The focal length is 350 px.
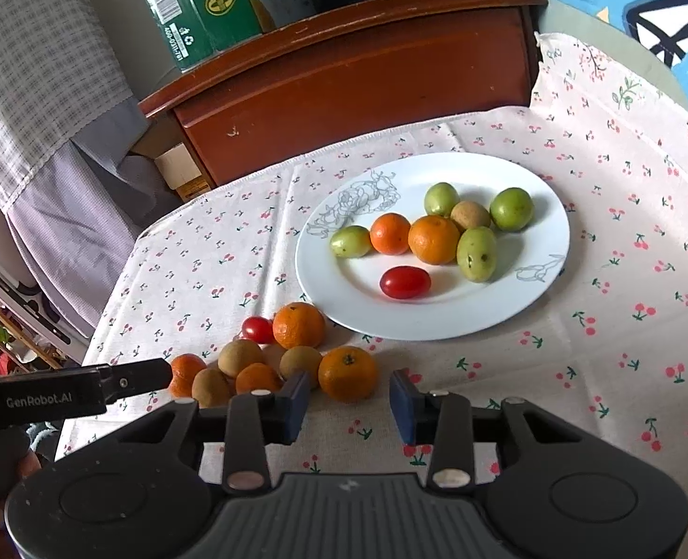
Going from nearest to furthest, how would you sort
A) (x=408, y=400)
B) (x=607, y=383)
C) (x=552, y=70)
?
1. (x=408, y=400)
2. (x=607, y=383)
3. (x=552, y=70)

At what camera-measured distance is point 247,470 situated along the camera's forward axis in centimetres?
5.9

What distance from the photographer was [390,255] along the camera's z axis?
24.5cm

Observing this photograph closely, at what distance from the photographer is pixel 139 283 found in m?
0.367

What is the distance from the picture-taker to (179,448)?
61 millimetres

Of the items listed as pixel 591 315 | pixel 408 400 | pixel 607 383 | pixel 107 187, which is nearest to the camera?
pixel 408 400

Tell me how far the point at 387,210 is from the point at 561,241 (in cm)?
14.7

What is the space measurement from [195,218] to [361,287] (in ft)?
0.958

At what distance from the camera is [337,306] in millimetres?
224

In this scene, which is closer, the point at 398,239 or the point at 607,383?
the point at 607,383

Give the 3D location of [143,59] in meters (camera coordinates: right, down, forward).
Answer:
(-0.467, -0.521, 0.598)

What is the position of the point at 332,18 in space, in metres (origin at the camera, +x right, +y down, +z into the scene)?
(-0.012, -0.269, 0.286)

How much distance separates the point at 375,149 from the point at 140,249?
0.341 metres

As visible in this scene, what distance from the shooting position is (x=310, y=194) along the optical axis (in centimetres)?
35.9

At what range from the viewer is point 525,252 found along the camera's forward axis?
208 mm

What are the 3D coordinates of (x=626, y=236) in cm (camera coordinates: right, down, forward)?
(20.9, -3.4, 19.5)

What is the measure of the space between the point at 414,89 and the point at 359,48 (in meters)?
0.081

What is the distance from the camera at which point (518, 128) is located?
331 millimetres

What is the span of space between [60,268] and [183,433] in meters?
0.699

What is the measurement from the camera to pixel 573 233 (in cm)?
21.6

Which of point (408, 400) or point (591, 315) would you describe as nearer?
point (408, 400)

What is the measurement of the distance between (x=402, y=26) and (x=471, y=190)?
205 mm

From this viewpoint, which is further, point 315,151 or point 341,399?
point 315,151
